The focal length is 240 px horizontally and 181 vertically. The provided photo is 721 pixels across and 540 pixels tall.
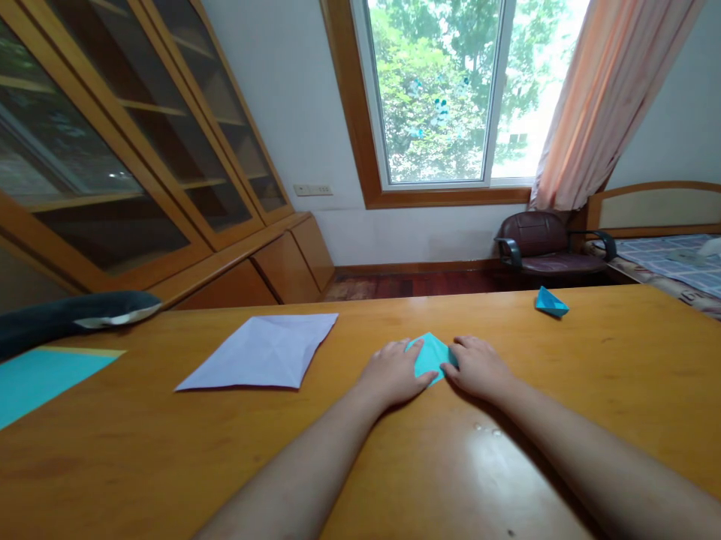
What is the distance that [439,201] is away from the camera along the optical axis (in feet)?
5.234

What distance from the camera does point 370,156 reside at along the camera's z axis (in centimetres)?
148.9

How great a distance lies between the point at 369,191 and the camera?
5.367 feet

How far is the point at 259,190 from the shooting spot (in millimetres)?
1733

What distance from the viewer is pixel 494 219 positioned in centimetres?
159.0

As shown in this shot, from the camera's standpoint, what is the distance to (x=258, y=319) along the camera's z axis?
639mm

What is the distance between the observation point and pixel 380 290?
1.852m

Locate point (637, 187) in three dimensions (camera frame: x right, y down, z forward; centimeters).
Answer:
(177.8, -72.7, 110.6)

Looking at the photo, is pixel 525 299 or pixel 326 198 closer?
pixel 525 299

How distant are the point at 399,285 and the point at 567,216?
4.633 ft

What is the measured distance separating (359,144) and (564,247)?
1626mm

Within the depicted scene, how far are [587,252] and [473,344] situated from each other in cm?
166.4

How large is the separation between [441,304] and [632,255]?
1.542 meters

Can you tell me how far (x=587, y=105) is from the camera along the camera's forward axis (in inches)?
37.75

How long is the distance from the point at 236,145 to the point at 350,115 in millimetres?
672

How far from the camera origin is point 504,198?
1492mm

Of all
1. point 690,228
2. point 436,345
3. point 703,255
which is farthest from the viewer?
point 690,228

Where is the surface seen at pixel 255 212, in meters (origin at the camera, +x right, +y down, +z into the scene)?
(-0.520, -0.403, 1.420)

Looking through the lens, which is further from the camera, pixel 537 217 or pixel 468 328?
pixel 537 217

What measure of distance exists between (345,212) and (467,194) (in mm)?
898

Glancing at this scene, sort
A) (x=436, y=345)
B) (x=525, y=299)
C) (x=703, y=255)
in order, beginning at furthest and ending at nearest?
(x=703, y=255), (x=525, y=299), (x=436, y=345)

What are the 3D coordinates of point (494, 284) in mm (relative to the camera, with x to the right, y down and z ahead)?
(984, 148, 1555)
